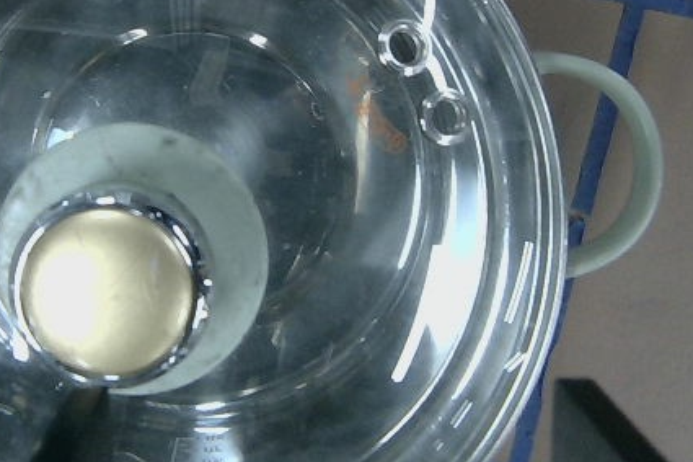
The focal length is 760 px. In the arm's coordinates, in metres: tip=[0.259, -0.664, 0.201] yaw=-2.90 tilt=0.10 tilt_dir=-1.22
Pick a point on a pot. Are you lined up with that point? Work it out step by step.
Pot: pixel (237, 245)
Going straight down, the gripper lands at: (302, 242)
Offset right in the image ≈ -0.020 m
Offset up in the image ≈ 0.029 m
Image right, in the arm's axes = (cos(yaw), sin(yaw)) = (cos(-2.90), sin(-2.90)) = (-0.971, -0.239)
Image up, in the arm's axes = (-sin(yaw), cos(yaw)) = (0.239, -0.971)
Move = offset right * image right + offset up * image up = -0.020 * (-0.971, -0.239) + 0.029 * (0.239, -0.971) = (0.026, -0.023) m
Target = tip + move = (0.259, -0.664) + (0.026, -0.023) = (0.285, -0.687) m
Distance to move = sqrt(0.026^2 + (-0.023)^2) = 0.035 m
Lined up (within 0.02 m)? 0.035 >= 0.02, so no
